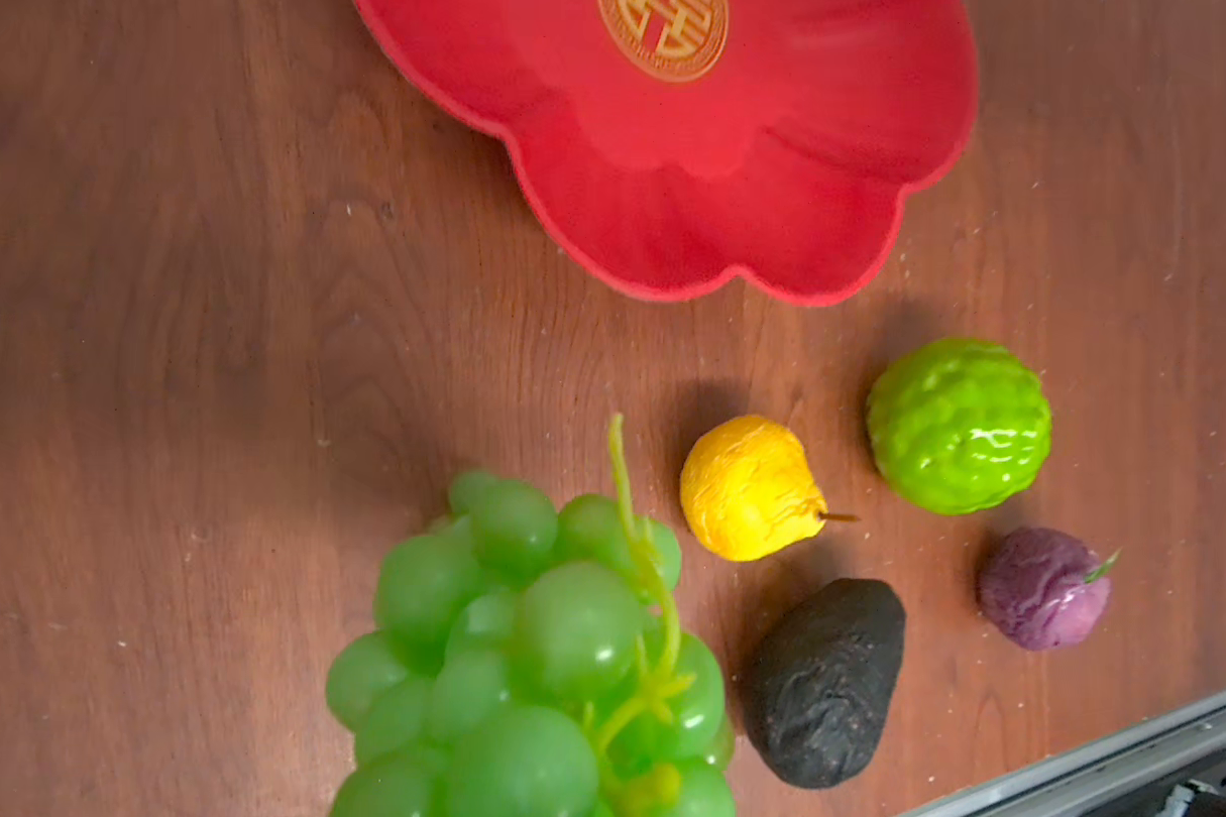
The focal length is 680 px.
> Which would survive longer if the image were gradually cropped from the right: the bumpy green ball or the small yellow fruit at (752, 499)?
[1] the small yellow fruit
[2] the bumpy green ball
1
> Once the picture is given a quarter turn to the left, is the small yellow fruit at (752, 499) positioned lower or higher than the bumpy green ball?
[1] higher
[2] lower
2
